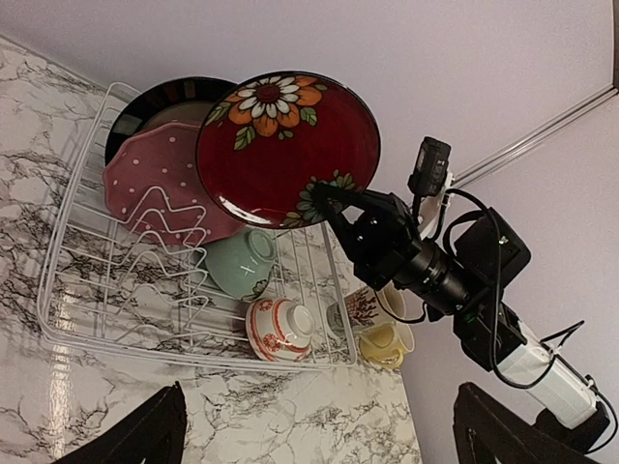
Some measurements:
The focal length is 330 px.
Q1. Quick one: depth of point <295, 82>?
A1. Approximately 8.9 in

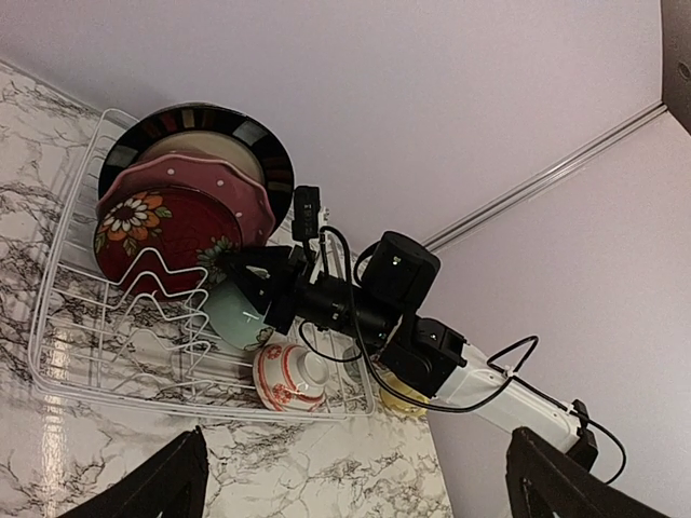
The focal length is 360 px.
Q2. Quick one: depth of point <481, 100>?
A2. Approximately 24.5 in

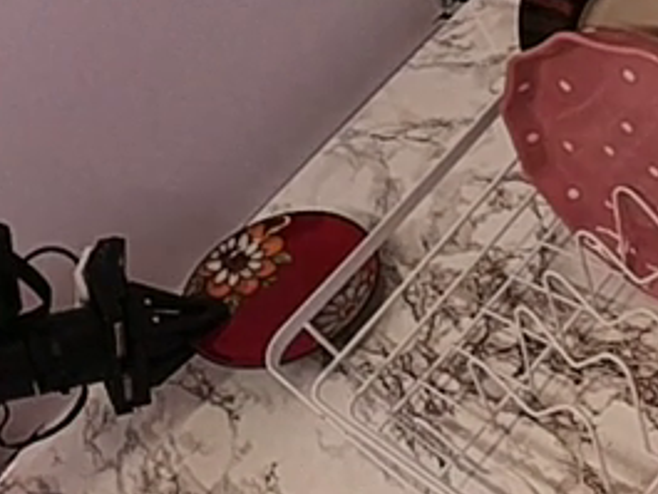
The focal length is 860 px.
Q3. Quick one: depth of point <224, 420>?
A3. Approximately 25.0 in

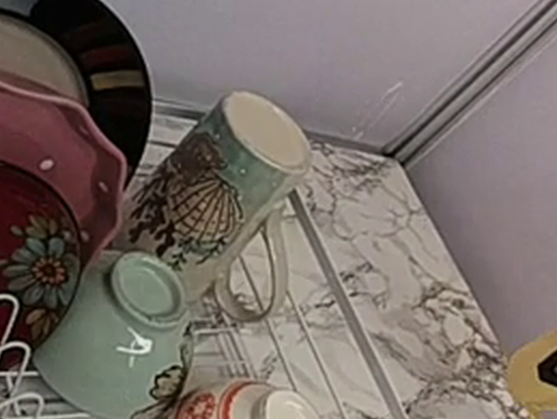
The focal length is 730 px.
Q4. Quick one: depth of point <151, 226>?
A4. Approximately 19.4 in

